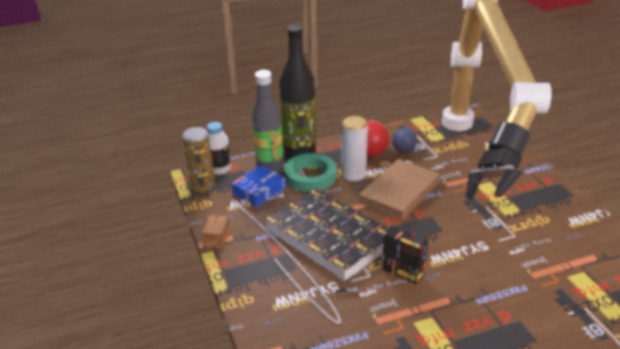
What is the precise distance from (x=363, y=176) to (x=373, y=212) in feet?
0.384

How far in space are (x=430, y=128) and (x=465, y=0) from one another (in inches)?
13.74

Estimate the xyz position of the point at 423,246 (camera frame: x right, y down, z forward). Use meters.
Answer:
(0.194, 0.123, 1.144)

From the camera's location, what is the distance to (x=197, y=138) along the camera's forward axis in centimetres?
135.5

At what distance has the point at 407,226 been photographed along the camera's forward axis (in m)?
1.321

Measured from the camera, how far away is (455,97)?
158.3 cm

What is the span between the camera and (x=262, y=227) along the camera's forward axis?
1321 millimetres

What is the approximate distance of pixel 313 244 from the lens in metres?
1.239

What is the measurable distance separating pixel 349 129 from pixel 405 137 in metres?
0.183

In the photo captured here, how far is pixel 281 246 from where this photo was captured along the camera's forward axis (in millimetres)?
1273

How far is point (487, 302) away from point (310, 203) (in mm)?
399

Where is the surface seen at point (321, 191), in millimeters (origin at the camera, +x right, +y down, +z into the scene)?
(24, 35, 1380)

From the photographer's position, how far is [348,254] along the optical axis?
3.987 feet

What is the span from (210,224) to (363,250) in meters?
0.298

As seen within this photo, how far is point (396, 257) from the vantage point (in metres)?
1.178

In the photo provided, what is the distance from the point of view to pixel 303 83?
1.411 m

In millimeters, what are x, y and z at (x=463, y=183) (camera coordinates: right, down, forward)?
(328, 19, 1437)
